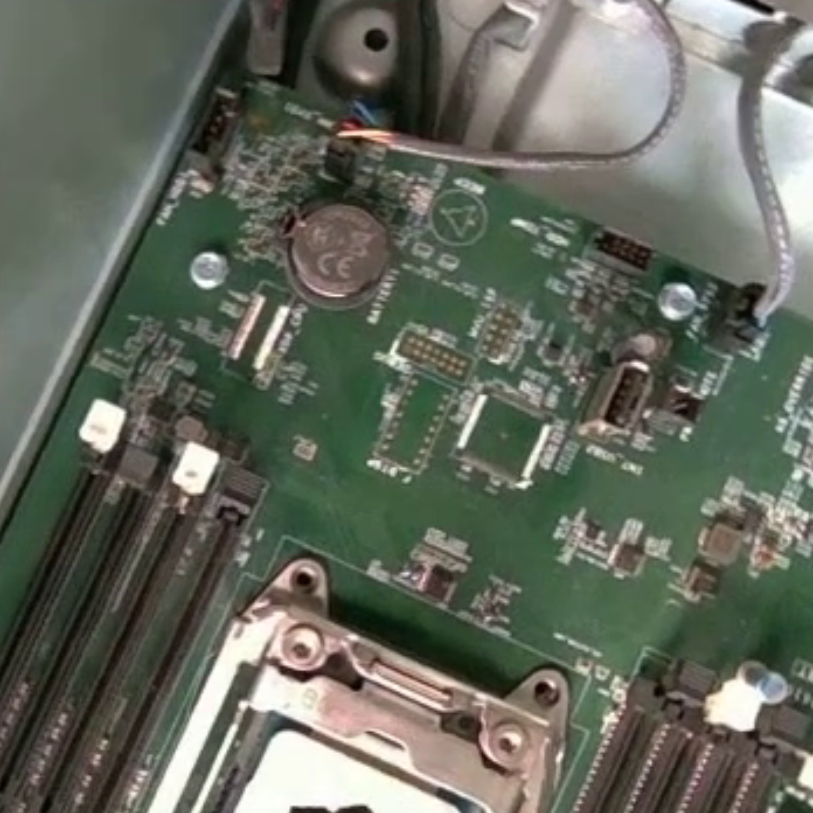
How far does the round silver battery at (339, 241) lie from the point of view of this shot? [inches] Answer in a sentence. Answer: Along the camera's viewing axis, the round silver battery at (339, 241) is 7.7 inches out.
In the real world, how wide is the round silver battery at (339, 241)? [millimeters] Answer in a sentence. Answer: A gripper closing on the round silver battery at (339, 241) needs an opening of about 22 millimeters.
